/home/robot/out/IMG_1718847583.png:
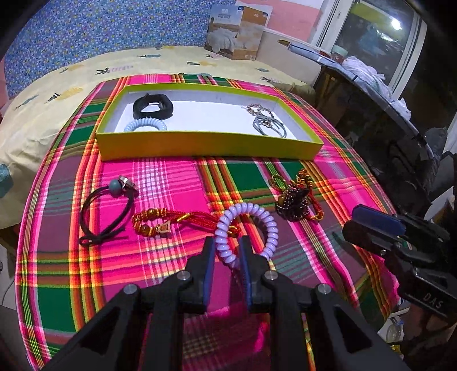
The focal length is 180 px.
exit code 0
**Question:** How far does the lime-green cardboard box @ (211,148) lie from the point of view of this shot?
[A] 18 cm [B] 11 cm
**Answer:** A

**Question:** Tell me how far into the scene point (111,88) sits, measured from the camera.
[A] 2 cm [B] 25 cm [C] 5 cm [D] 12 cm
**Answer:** B

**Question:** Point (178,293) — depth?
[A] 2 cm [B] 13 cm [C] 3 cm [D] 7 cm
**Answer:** D

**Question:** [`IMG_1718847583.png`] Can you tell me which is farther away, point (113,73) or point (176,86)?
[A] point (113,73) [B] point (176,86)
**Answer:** A

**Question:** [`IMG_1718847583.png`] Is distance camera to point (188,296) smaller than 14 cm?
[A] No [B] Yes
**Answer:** B

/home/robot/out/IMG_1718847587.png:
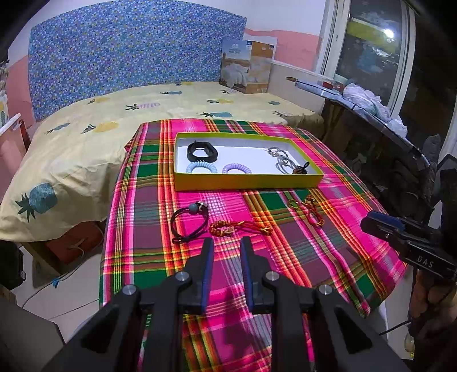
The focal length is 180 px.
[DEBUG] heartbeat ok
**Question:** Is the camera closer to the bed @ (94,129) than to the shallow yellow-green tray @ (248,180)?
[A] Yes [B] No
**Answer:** B

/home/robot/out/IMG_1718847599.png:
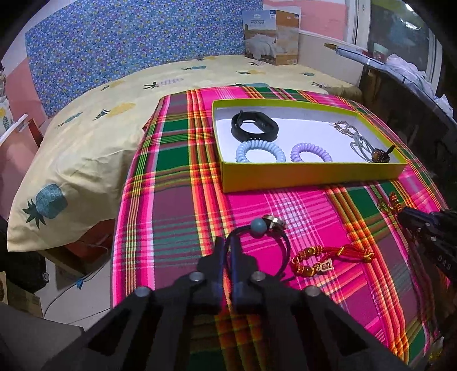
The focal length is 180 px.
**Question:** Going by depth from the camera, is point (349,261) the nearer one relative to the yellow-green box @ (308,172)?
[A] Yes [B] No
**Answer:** A

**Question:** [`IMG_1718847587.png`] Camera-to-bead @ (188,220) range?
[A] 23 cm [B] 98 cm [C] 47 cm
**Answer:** A

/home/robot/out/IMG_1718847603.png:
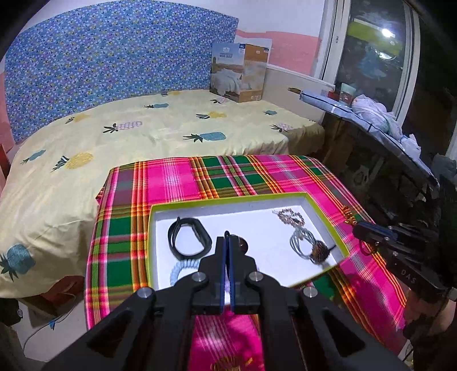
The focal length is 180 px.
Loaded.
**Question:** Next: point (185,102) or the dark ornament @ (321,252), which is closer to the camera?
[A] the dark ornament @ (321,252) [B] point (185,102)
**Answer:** A

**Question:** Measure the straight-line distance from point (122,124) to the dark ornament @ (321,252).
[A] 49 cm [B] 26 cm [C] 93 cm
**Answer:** C

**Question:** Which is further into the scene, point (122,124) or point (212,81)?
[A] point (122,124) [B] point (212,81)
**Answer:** B

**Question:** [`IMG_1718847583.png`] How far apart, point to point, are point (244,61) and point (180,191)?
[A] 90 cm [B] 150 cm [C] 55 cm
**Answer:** B

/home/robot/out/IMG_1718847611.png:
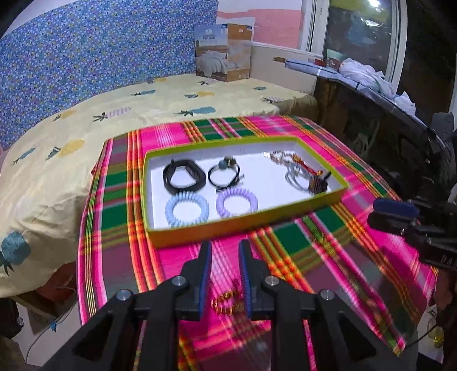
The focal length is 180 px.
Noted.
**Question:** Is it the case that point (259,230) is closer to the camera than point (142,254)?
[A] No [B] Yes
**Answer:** A

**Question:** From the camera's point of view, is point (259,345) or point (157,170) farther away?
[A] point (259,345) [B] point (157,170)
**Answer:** B

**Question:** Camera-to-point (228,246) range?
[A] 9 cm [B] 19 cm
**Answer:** B

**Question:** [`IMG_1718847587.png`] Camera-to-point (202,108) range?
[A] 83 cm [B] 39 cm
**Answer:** A

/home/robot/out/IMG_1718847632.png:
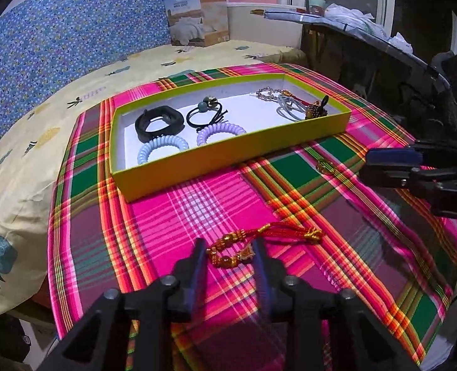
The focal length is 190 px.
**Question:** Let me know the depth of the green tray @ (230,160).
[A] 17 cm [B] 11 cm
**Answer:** A

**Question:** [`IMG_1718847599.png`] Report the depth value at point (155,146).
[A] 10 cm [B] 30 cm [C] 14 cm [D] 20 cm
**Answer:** D

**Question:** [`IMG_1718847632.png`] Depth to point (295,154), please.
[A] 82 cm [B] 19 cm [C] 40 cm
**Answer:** B

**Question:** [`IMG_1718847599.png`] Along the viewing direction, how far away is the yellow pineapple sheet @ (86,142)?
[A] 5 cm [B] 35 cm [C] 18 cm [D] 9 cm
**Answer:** B

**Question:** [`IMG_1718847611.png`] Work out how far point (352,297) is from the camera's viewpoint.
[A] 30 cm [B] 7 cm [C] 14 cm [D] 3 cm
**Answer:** C

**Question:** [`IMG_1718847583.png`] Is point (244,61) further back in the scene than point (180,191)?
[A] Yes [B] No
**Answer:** A

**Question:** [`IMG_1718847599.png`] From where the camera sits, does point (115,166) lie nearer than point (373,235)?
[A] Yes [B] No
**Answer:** B

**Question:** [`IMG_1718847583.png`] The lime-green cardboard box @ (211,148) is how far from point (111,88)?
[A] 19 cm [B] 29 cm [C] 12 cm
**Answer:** B

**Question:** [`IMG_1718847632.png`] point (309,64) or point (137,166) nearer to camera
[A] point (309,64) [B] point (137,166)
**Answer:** B

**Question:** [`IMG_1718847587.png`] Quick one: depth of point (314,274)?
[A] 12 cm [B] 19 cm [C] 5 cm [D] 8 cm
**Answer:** B

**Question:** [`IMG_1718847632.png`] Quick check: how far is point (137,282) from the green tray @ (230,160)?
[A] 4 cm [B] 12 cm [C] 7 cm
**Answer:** B

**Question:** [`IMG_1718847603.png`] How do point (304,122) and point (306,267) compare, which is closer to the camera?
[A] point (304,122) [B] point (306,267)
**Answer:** B

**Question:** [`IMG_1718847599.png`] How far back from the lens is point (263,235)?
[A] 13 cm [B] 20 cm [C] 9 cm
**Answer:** A

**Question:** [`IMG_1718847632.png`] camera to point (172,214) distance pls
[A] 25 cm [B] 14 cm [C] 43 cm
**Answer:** B

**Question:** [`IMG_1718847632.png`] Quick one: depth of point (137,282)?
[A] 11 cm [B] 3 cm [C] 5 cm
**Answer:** A

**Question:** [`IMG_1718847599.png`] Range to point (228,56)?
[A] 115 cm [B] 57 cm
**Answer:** A

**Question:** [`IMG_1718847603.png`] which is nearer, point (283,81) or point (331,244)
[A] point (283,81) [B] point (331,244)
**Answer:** B

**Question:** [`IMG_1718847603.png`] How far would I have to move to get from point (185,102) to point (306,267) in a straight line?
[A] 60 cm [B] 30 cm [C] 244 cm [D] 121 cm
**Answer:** D

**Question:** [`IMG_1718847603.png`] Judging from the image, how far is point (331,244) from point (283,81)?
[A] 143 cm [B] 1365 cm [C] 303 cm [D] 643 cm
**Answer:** A

